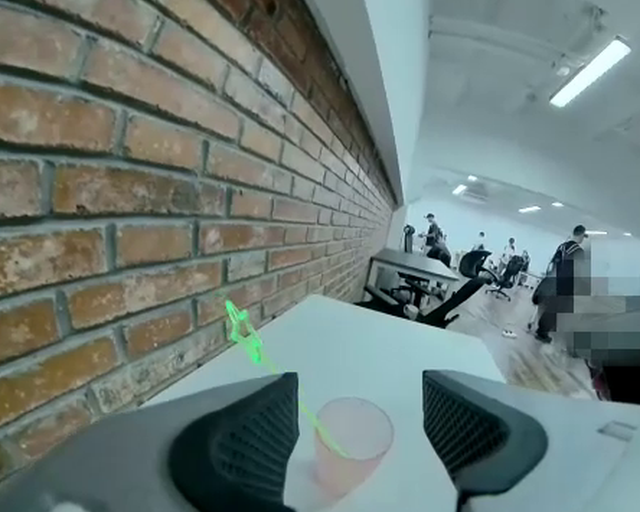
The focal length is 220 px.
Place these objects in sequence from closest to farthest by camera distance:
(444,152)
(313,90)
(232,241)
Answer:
(232,241), (313,90), (444,152)

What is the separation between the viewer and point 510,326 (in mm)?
2480

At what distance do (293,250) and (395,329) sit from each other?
37.3 centimetres

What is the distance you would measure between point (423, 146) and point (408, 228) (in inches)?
49.00

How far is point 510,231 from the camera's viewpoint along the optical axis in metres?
3.858

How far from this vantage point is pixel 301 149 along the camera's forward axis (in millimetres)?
504

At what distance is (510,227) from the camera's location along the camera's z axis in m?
3.848

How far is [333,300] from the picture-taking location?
74.8 centimetres

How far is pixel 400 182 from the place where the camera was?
5.441ft

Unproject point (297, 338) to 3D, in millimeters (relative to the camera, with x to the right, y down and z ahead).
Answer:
(-55, 190, 487)

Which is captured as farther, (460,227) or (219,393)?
(460,227)

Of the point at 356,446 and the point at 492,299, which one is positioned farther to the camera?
the point at 492,299

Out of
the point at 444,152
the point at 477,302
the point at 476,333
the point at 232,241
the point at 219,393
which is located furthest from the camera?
the point at 477,302

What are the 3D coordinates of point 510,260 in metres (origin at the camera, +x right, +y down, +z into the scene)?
(4.394, 0.036, 3.896)

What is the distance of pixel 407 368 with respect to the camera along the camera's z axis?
412 mm

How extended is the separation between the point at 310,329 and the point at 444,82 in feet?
10.711

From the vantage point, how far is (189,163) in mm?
265

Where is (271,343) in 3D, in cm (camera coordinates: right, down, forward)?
(-10.8, 18.8, 45.1)

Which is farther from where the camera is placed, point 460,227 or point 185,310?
point 460,227

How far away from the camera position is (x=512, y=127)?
2092 mm

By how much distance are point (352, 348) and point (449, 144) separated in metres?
3.209

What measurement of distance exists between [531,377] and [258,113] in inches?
108.88

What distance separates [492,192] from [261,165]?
538.5 cm
